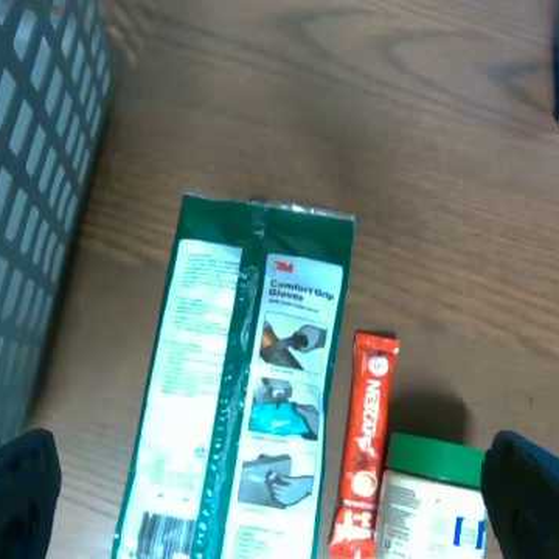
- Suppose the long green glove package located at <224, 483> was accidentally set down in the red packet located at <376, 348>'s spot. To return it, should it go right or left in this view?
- Left
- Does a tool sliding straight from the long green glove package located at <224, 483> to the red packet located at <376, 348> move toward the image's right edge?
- Yes
